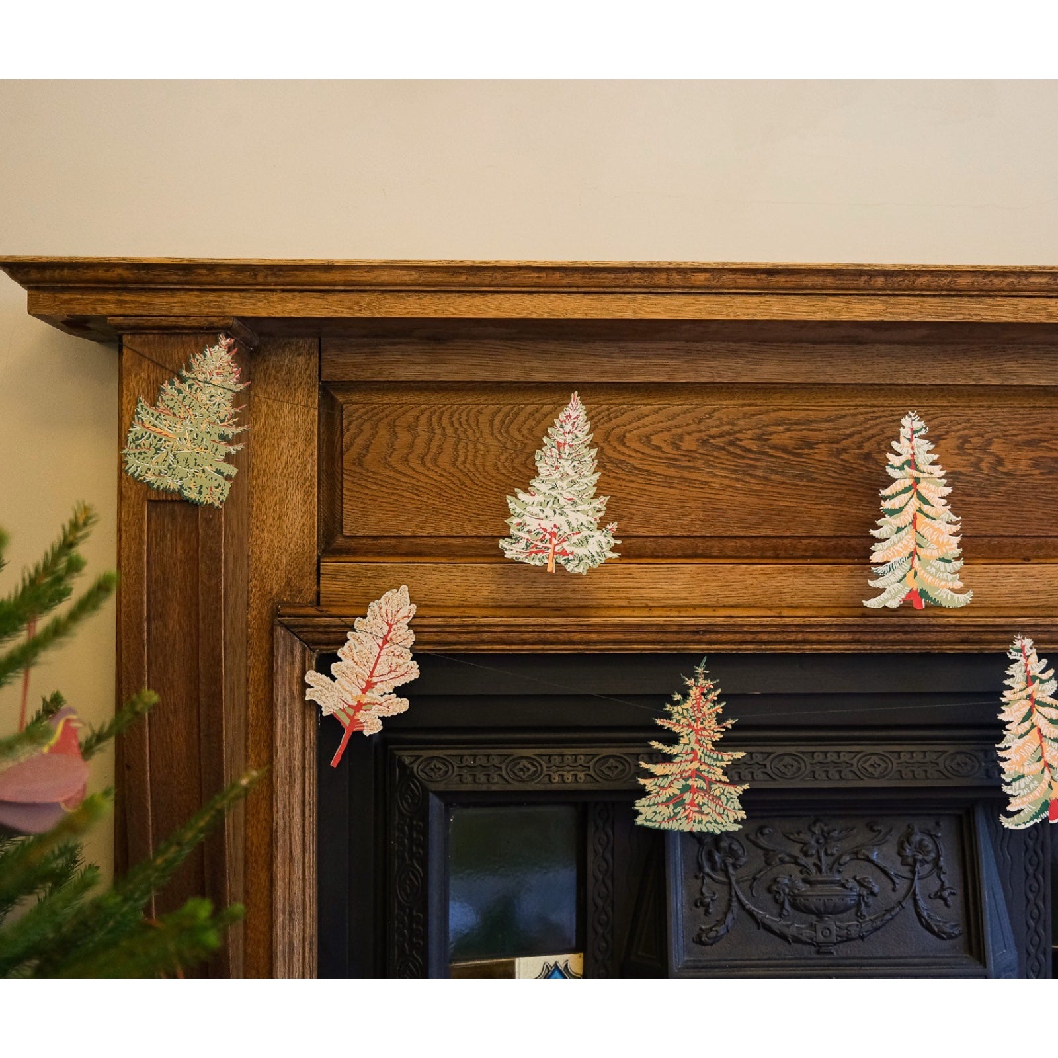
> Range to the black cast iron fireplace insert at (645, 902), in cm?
about 108.9 cm
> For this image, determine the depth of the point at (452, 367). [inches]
about 41.1 in
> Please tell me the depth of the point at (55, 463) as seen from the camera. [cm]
about 104.1 cm
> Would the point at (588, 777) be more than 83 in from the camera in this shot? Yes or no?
no
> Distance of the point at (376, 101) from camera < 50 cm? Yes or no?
no
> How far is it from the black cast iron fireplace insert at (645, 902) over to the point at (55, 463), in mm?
about 649 mm
